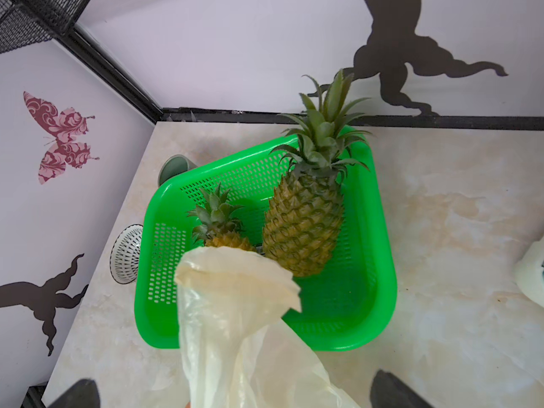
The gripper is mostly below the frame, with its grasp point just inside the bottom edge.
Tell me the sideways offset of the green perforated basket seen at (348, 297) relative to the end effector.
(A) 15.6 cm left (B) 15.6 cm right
B

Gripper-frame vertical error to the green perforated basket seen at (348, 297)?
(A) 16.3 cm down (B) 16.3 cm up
A

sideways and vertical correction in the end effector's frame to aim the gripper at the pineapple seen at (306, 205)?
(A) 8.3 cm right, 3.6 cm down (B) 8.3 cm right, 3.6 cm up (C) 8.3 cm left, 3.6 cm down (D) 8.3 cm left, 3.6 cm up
A

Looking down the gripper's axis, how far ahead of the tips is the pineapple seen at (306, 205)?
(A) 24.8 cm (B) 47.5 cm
A

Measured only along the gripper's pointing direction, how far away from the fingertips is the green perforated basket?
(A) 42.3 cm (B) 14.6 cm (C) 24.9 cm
C

